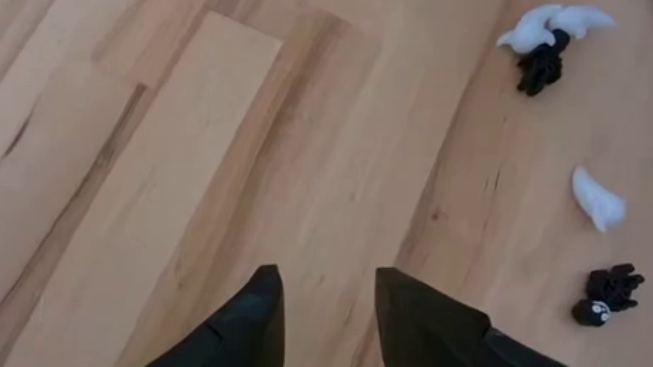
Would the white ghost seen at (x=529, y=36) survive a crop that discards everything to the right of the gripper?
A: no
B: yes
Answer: A
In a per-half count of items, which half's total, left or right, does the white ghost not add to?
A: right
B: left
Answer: B
